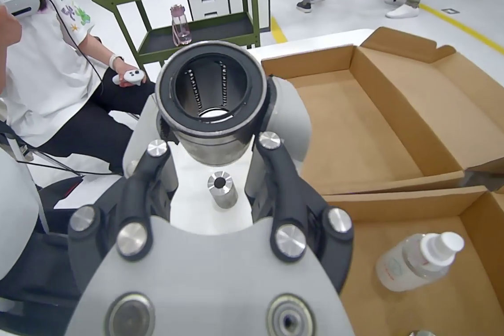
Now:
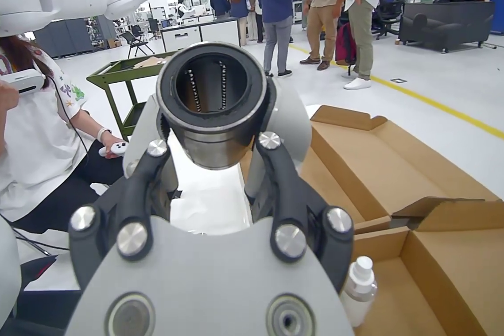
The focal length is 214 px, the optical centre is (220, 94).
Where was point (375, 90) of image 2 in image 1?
[422, 20]
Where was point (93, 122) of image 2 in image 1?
[103, 49]
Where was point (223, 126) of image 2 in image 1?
moved
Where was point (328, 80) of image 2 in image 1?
[368, 6]
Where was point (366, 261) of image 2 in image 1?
[452, 239]
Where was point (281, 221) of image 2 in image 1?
on the gripper
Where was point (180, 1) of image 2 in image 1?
out of view
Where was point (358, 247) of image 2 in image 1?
[417, 205]
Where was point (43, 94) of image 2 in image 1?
[42, 17]
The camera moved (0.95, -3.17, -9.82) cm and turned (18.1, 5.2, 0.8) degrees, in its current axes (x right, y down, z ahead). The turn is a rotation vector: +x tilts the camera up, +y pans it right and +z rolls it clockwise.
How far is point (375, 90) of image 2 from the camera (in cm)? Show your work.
Match in image 1: (422, 20)
Lens distortion: too large to triangulate
Estimated depth ≈ 192.8 cm
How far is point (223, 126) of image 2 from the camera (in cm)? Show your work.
Match in image 1: it moved, so can't triangulate
Estimated depth ≈ 9.4 cm
